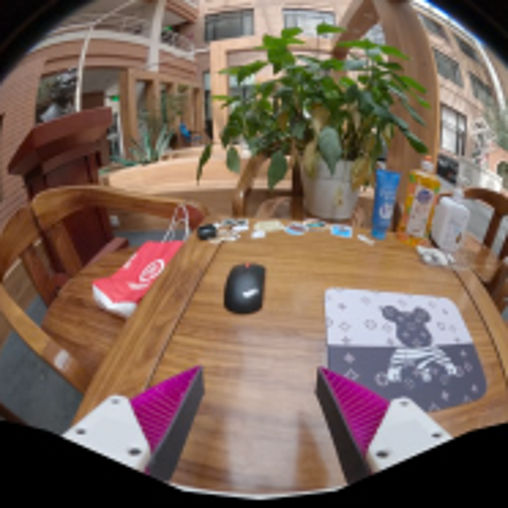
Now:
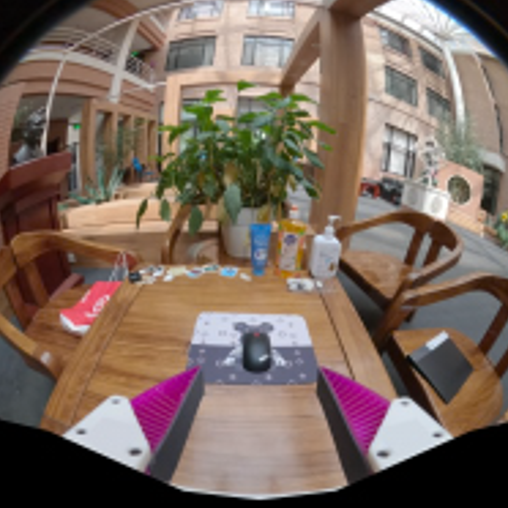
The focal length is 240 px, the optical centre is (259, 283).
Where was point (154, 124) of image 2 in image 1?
[199, 91]
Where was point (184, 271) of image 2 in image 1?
[279, 227]
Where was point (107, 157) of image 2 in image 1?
[152, 123]
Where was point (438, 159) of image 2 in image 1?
[489, 142]
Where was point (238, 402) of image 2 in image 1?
hidden
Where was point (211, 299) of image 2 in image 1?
[333, 267]
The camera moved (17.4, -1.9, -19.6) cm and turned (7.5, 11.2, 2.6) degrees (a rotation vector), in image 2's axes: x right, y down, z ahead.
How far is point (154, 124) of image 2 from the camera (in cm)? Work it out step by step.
Same point in image 1: (199, 91)
Lens distortion: too large to triangulate
Estimated depth ≈ 594.8 cm
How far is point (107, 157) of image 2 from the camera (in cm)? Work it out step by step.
Same point in image 1: (152, 123)
Lens distortion: too large to triangulate
Estimated depth ≈ 444.8 cm
